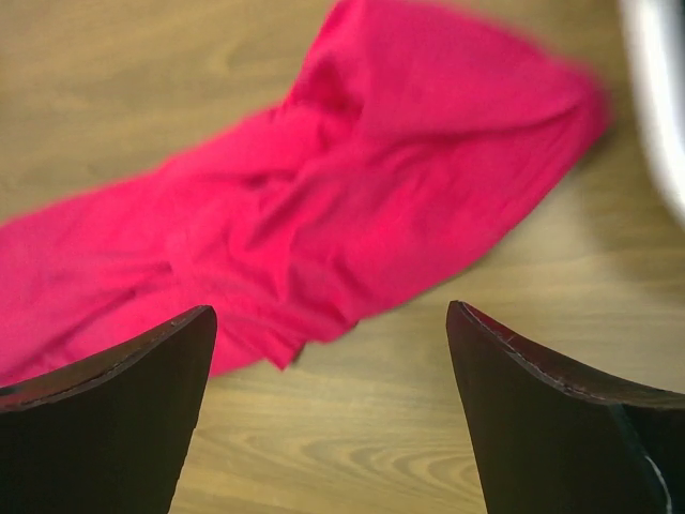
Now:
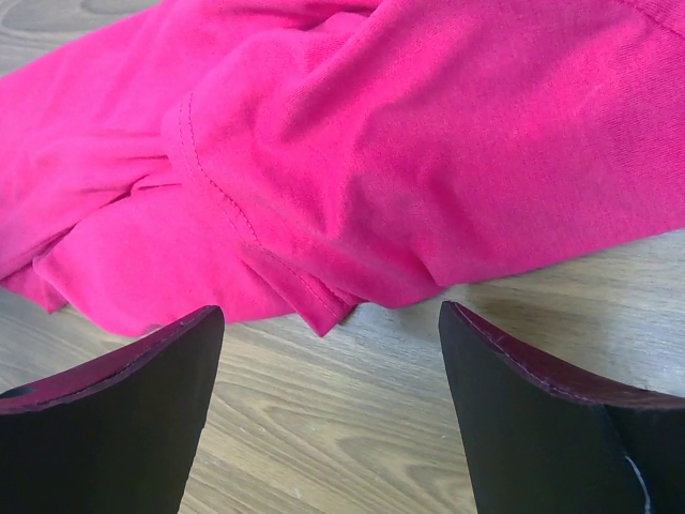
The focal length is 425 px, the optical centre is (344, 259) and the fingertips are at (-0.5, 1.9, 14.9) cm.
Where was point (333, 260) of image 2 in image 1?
[284, 317]
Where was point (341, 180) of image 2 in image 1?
[284, 269]
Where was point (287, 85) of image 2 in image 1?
[248, 218]
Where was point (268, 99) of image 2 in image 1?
[236, 227]
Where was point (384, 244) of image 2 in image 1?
[313, 303]
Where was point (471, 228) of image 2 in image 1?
[361, 285]
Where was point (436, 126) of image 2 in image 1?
[332, 234]
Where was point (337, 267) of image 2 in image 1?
[287, 322]
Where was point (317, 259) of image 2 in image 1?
[274, 319]
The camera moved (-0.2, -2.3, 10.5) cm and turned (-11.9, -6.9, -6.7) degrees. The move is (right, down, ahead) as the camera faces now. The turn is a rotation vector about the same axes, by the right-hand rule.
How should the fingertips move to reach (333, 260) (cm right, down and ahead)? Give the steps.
In image 1: (284, 317)
Lens distortion: small
Corrected for the turn = (284, 317) rotated by (11.9, 6.9, 6.7) degrees = (335, 224)
Disparity in y = 224 - 260 = -36 px
Pixels from centre = 224 - 259 = -35 px
Depth = (focal length * move down - pixels from centre * move ahead) / disparity = (425 * (-2.3) - (-35) * 10.5) / (-36) = (-977.5 - (-367.5)) / (-36) = -610 / (-36) = 16.9 cm
Right of the camera = (x - centre x) * depth / focal length = (333 - 344) * 16.9 / 425 = -0.4 cm
Down from the camera = (y - centre y) * depth / focal length = (260 - 259) * 16.9 / 425 = 0.0 cm
From the fingertips = (right, down, depth) - fingertips = (-0.4, 0.0, 16.9) - (-0.5, 1.9, 14.9) = (0.1, -1.9, 2.0) cm
Is that point where the fingertips would close? no
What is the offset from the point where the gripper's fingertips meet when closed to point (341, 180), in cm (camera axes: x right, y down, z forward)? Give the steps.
In image 1: (284, 269)
Lens distortion: small
Corrected for the turn = (284, 269) rotated by (11.9, 6.9, 6.7) degrees = (339, 176)
Disparity in y = 176 - 180 = -4 px, too small to triangulate
Estimated depth: about 14.7 cm
Right of the camera = (x - centre x) * depth / focal length = (341 - 344) * 14.7 / 425 = -0.1 cm
Down from the camera = (y - centre y) * depth / focal length = (180 - 259) * 14.7 / 425 = -2.7 cm
From the fingertips = (right, down, depth) - fingertips = (-0.1, -2.7, 14.7) - (-0.5, 1.9, 14.9) = (0.4, -4.6, -0.2) cm
Is that point where the fingertips would close? no
